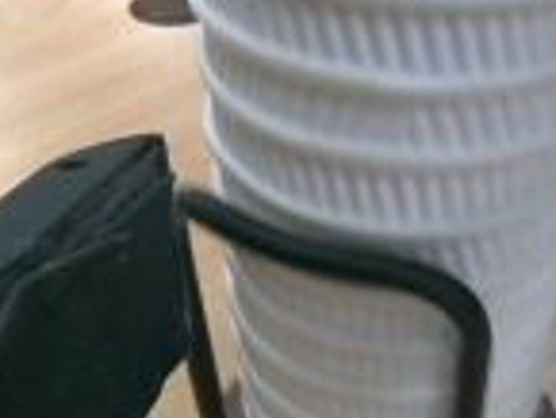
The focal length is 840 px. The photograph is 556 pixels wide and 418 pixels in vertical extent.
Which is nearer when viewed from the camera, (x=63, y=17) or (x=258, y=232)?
(x=258, y=232)

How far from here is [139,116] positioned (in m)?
0.406

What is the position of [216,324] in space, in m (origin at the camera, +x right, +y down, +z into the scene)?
(-0.019, 0.040, 0.306)

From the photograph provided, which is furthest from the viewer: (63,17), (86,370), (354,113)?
(63,17)

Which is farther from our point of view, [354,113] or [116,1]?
[116,1]

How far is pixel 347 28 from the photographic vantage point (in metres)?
0.120

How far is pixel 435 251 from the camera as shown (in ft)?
0.473

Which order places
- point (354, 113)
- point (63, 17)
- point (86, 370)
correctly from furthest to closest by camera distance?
point (63, 17), point (354, 113), point (86, 370)

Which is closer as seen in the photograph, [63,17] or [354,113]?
[354,113]

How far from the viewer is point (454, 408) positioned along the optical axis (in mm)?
161

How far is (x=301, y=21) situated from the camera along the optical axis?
4.85 inches

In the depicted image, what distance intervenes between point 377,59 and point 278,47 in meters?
0.016

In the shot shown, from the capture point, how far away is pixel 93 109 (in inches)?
16.27

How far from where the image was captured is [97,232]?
87 mm

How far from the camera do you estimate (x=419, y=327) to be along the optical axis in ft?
0.511

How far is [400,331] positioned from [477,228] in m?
0.028

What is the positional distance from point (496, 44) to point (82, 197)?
6.2cm

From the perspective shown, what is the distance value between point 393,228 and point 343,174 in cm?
1.2

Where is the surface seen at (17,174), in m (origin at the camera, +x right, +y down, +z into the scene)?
(-0.102, -0.015, 0.377)

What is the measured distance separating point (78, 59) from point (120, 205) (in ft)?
1.225

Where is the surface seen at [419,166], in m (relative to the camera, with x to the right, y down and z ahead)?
(0.022, -0.007, 0.131)

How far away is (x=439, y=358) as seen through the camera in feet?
0.527

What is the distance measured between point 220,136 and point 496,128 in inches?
2.04
